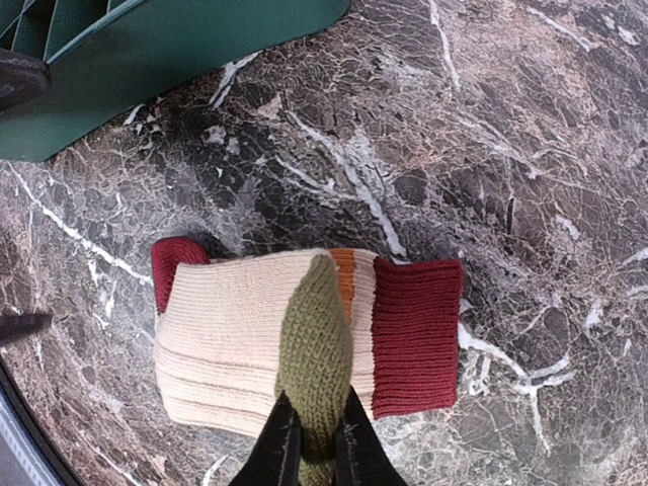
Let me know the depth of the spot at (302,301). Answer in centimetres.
8.0 cm

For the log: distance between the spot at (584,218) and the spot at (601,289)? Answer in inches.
1.4 in

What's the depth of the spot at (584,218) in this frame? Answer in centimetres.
13.3 cm

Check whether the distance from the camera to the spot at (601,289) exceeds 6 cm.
Yes

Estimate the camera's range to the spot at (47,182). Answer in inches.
9.1 in

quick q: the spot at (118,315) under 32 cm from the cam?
Yes

